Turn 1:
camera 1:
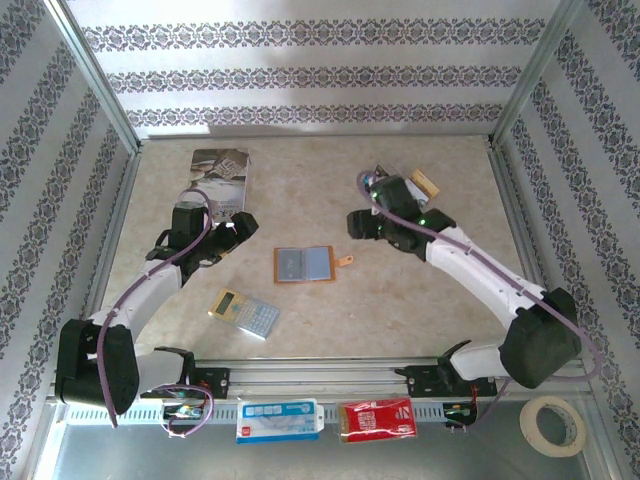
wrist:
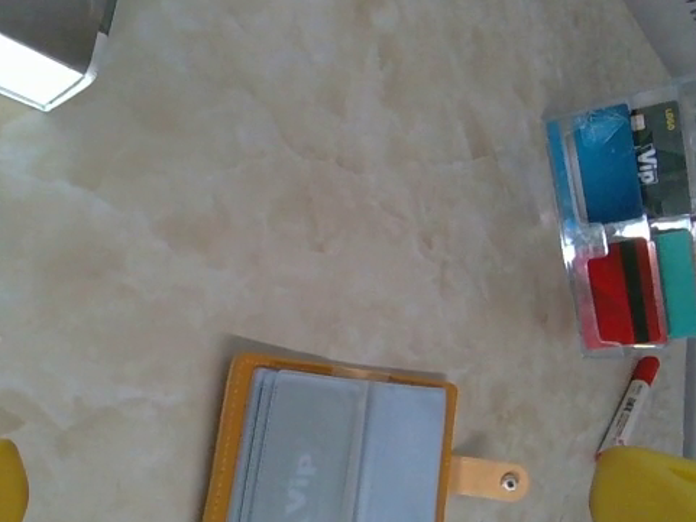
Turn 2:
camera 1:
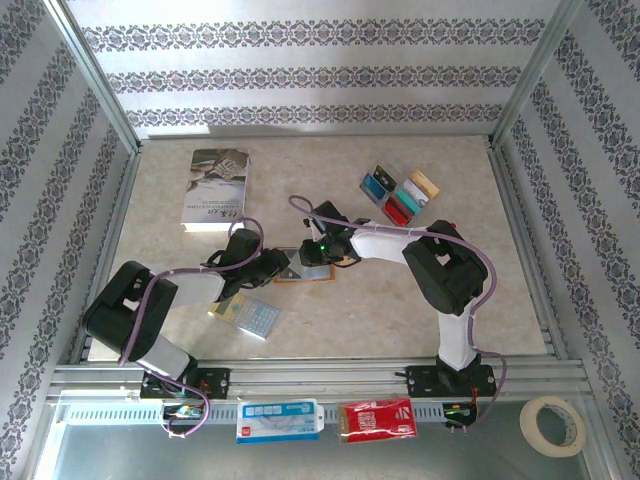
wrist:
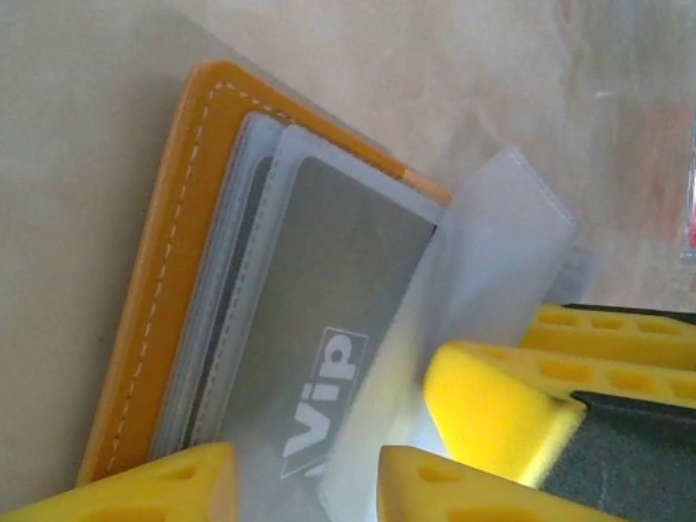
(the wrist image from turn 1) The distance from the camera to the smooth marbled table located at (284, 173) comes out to 25 cm.
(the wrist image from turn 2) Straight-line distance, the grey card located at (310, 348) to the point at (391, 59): 6 cm.
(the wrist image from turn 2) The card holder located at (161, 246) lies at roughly 8 cm from the camera.
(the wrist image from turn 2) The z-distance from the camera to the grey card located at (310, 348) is 11 cm.
